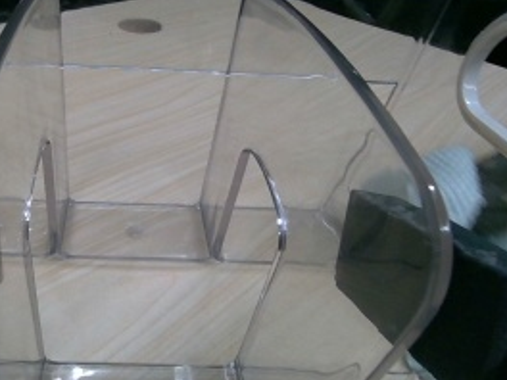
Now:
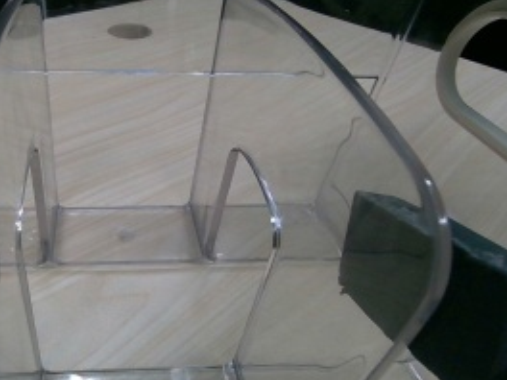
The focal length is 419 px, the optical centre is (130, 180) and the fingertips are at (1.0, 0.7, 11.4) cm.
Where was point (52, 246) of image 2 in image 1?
[61, 239]
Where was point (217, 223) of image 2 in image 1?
[226, 224]
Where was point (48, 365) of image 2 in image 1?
[51, 355]
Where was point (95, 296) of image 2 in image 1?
[101, 290]
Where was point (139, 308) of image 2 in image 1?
[144, 304]
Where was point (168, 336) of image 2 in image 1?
[172, 334]
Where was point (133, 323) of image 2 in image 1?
[138, 318]
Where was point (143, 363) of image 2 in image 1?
[146, 359]
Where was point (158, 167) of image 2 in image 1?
[170, 164]
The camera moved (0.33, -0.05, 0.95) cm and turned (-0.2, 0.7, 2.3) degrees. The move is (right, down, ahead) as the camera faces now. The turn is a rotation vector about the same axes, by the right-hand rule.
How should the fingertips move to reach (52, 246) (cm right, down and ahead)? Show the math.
Same point in image 1: (61, 239)
Lens distortion: small
Without the rotation = (61, 239) rotated by (0.2, -0.7, -2.3) degrees = (58, 240)
Parallax in x = 58 - 52 = 6 px, too small to triangulate
Depth by eye ~ 22.2 cm
Right of the camera = (x - centre x) * depth / focal length = (52 - 130) * 22.2 / 419 = -4.1 cm
Down from the camera = (y - centre y) * depth / focal length = (246 - 180) * 22.2 / 419 = 3.5 cm
Offset = (right, down, depth) - fingertips = (-4.1, 3.5, 22.2) - (1.0, 0.7, 11.4) = (-5.1, 2.8, 10.8) cm
Between the fingers? no
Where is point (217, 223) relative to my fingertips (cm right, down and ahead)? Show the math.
Same point in image 1: (226, 224)
Lens distortion: small
Without the rotation = (226, 224) rotated by (0.2, -0.7, -2.3) degrees = (222, 219)
Parallax in x = 222 - 217 = 5 px, too small to triangulate
Depth by eye ~ 21.7 cm
Right of the camera = (x - centre x) * depth / focal length = (217 - 130) * 21.7 / 419 = 4.5 cm
Down from the camera = (y - centre y) * depth / focal length = (223 - 180) * 21.7 / 419 = 2.2 cm
Offset = (right, down, depth) - fingertips = (4.5, 2.2, 21.7) - (1.0, 0.7, 11.4) = (3.5, 1.5, 10.3) cm
Between the fingers? no
